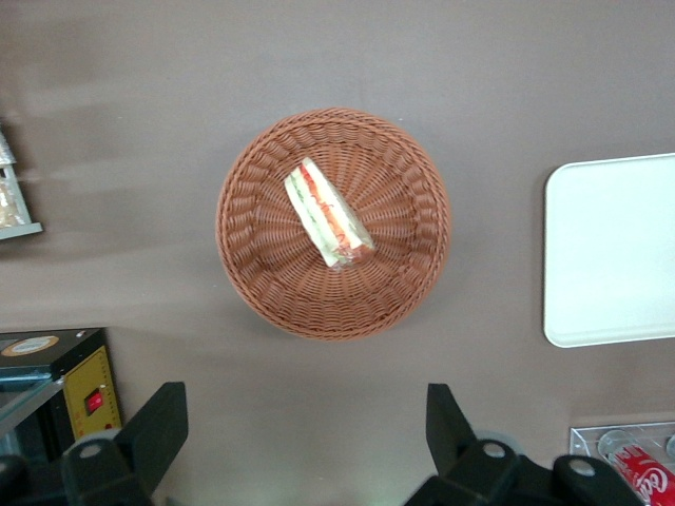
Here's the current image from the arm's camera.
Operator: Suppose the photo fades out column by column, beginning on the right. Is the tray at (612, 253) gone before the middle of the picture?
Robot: Yes
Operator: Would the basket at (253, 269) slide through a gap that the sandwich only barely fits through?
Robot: No
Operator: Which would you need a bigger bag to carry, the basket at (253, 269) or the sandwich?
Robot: The basket
